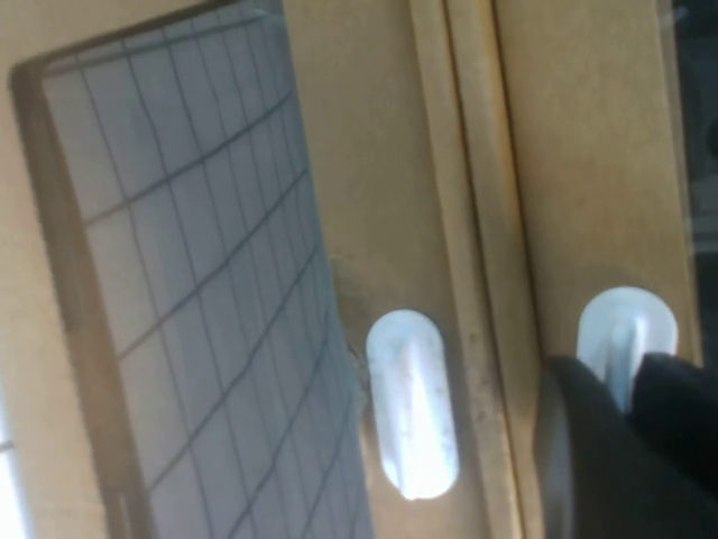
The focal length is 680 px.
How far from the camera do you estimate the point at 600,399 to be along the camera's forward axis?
86mm

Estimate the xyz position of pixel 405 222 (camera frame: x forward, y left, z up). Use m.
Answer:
(0.131, -0.011, 0.011)

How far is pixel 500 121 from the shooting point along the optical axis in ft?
0.400

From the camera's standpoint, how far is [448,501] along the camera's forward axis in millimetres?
136

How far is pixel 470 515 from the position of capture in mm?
135

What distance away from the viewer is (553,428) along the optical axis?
105mm

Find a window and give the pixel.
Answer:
(191,280)

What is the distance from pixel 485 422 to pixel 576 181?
49 mm

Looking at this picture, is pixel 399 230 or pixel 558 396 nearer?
pixel 558 396

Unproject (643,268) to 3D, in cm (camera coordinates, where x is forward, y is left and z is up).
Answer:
(11.8, -5.1, 0.1)

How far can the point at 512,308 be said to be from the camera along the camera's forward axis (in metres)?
0.126

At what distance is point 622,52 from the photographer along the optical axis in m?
0.113

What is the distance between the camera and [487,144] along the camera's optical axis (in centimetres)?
12.3

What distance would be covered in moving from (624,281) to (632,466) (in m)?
0.077

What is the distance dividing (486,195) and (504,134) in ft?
0.037

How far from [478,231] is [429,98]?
1.03 inches

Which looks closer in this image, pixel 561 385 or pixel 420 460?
pixel 561 385
